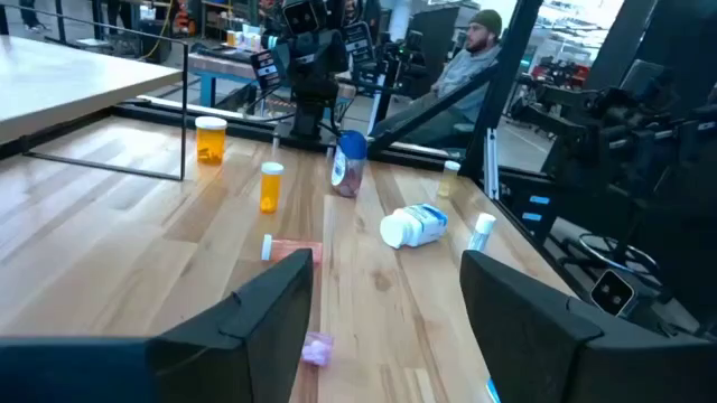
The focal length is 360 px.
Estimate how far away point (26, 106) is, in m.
0.232
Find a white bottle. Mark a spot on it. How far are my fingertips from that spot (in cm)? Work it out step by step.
Where the fingertips would meet: at (394, 267), depth ≈ 11.0 cm
White bottle: at (415, 225), depth ≈ 45.6 cm
Ahead = object depth - fingertip depth = 45.6 - 11.0 = 34.6 cm
Right of the fingertips ≈ 5.8 cm
Down from the fingertips ≈ 0.7 cm
Total distance = √(ahead² + right² + down²) = √(34.6² + 5.8² + 0.7²) = 35.1 cm
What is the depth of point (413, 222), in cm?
45.8
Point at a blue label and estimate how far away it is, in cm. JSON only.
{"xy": [536, 199], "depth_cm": 83.5}
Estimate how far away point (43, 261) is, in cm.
31.5
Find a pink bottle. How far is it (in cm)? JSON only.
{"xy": [277, 247], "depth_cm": 40.6}
